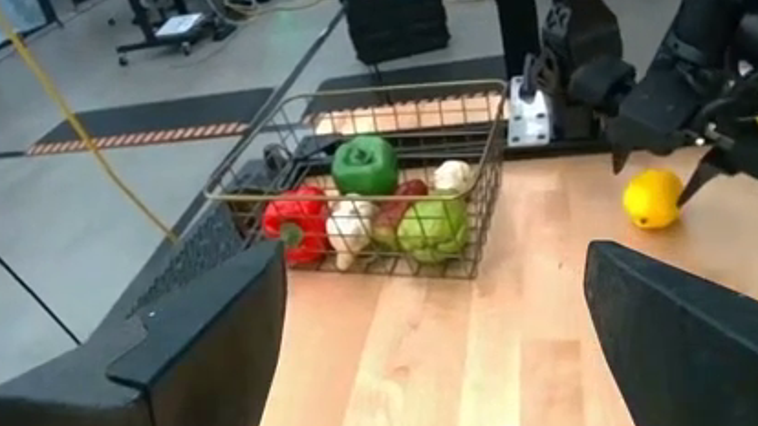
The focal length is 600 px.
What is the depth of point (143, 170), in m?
2.95
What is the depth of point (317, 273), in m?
0.65
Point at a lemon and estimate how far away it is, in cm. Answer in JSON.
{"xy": [652, 189], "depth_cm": 57.2}
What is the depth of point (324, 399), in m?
0.51
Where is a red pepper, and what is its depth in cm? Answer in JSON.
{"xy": [292, 223], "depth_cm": 63.7}
